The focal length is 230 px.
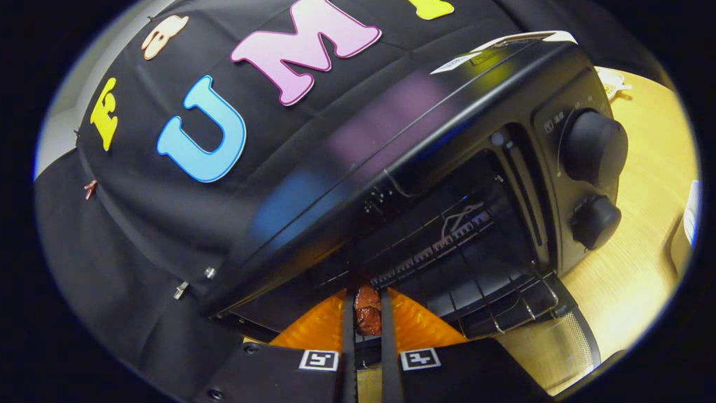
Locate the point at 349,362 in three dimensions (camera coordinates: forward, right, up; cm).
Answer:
(6.3, -0.4, -6.8)

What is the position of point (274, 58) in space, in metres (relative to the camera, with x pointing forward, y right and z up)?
(0.470, -0.231, 0.443)

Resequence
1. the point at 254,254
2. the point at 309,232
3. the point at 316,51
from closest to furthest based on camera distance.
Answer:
1. the point at 309,232
2. the point at 254,254
3. the point at 316,51

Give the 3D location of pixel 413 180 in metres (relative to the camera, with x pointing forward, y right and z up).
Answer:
(0.079, 0.019, 0.008)

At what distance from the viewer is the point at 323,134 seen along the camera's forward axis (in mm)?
590

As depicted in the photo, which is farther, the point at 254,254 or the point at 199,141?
the point at 199,141

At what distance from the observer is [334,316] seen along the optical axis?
10.2cm

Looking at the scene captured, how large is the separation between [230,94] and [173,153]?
29.3 centimetres

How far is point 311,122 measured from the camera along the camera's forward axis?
1.875 feet

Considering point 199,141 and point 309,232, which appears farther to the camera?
point 199,141

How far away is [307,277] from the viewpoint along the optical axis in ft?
0.907

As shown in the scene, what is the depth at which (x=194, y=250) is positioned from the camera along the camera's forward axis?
679 millimetres

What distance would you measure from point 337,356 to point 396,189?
0.073 metres

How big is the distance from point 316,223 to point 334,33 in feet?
2.092

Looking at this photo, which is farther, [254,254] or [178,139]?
[178,139]

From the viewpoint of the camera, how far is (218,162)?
0.589 metres

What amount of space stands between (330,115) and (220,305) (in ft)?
1.838

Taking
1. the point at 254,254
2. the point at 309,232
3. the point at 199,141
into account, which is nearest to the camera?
the point at 309,232

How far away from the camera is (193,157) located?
22.31 inches

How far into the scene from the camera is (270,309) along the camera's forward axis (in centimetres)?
19.3

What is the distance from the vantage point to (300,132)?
58.2 cm

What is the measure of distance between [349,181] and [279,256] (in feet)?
0.172
